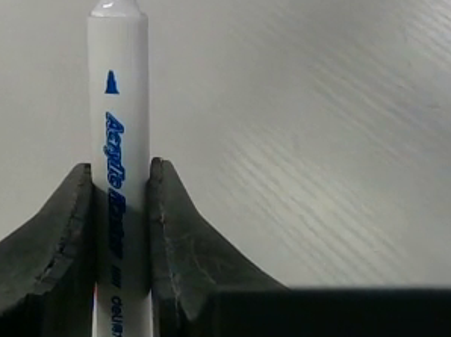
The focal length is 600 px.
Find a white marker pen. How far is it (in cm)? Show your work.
Pixel: (118, 21)
Edges: (93, 152), (149, 151)
Apparent size = √((149 - 93)² + (152 - 151)²) = 56 px
Actual size ≈ 1.2 cm
Depth = focal length × actual size / apparent size = 600 × 1.2 / 56 = 12.9 cm
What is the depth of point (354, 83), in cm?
23.7
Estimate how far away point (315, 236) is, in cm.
24.2
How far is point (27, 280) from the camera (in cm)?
7.8
